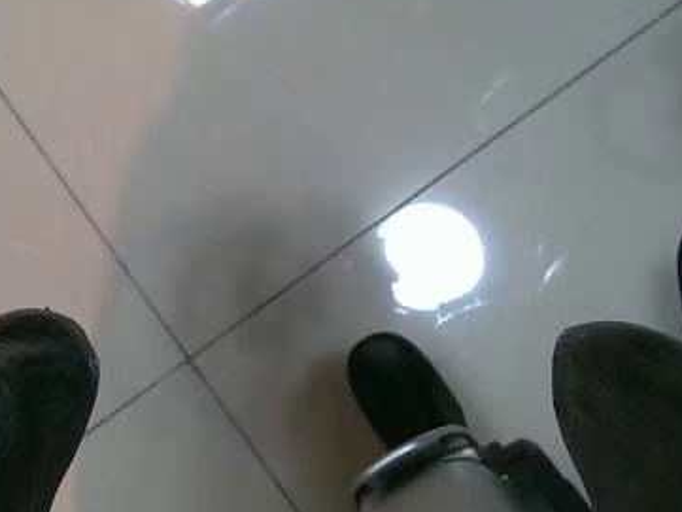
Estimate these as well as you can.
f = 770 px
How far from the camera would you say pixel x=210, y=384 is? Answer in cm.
around 67.6 centimeters
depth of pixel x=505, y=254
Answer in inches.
around 25.9 inches
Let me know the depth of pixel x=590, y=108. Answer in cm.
around 64.9 centimeters
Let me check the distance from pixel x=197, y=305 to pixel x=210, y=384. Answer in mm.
around 73 millimeters
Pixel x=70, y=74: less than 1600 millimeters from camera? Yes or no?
yes
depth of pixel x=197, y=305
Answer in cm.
around 67.3 centimeters
